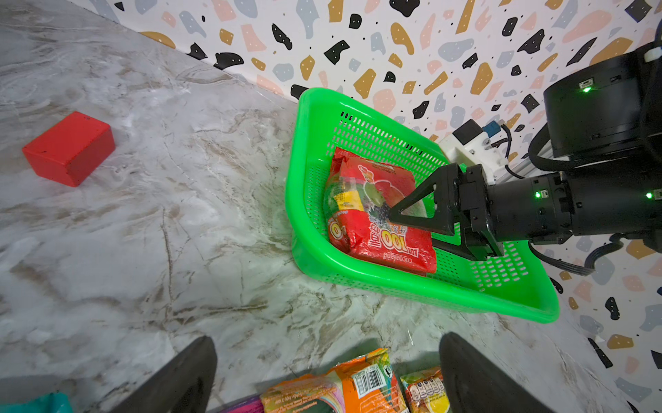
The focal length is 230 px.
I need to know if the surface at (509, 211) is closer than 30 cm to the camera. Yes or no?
Yes.
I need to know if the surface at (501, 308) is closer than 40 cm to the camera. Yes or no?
Yes.
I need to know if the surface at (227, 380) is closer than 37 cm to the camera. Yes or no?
Yes.
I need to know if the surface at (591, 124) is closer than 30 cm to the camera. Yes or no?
Yes.
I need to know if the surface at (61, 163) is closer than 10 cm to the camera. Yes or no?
No.
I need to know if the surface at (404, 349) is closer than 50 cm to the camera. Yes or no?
Yes.
